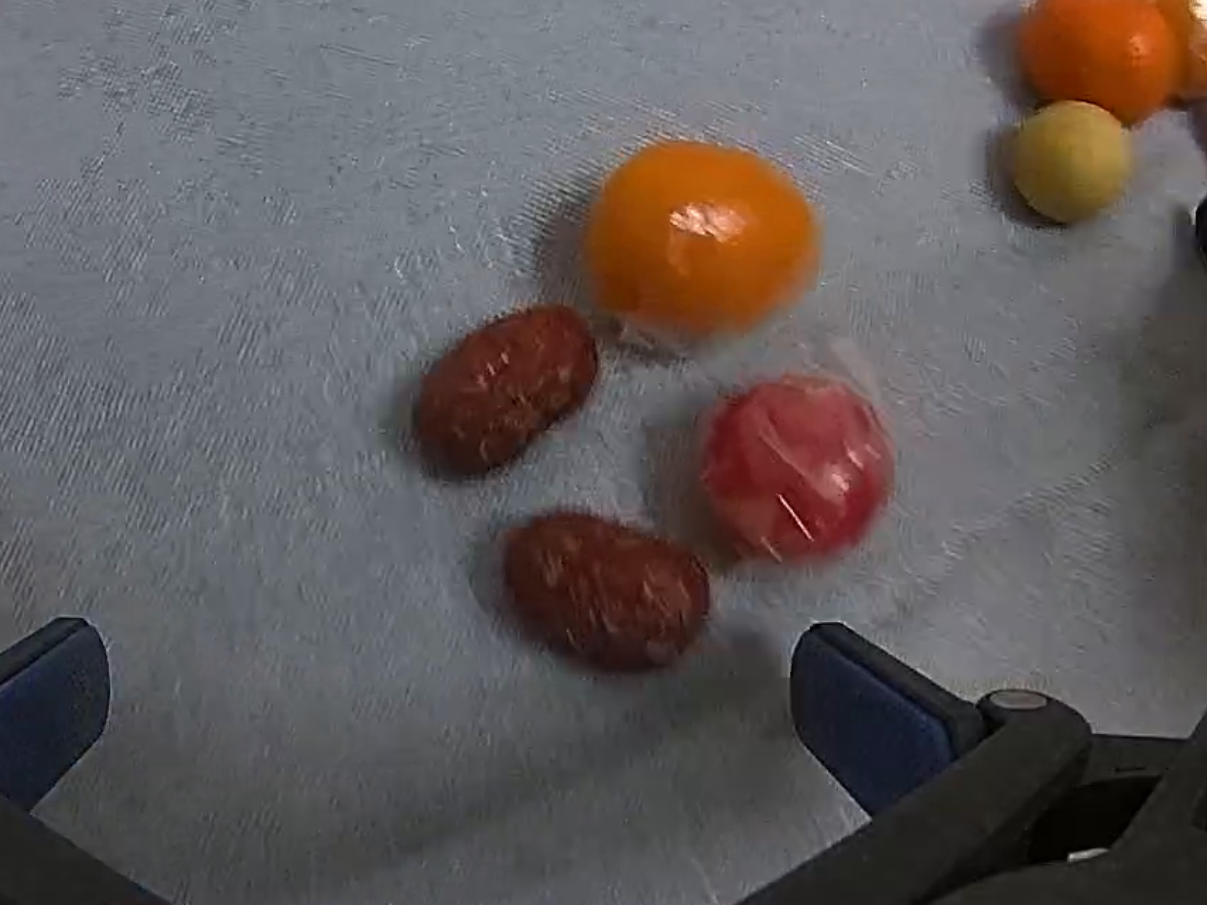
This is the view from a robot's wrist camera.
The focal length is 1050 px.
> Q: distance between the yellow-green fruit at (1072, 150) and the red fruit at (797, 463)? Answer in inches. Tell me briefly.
About 4 inches.
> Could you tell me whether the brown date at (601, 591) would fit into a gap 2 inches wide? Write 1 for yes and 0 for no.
1
